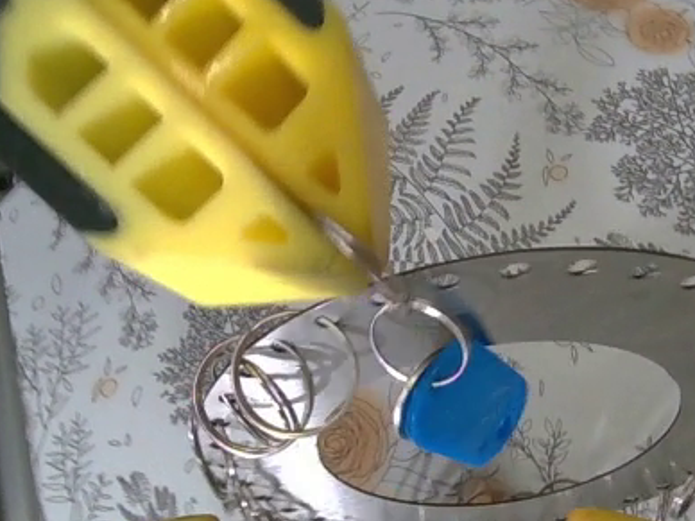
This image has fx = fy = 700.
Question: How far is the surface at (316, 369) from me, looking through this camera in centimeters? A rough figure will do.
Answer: 13

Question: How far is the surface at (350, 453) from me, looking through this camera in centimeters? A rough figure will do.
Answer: 25

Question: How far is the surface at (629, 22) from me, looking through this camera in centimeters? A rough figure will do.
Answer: 32

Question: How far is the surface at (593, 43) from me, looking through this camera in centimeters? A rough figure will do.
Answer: 32

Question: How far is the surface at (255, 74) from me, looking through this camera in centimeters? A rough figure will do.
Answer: 11

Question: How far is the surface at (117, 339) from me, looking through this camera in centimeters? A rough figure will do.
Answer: 30

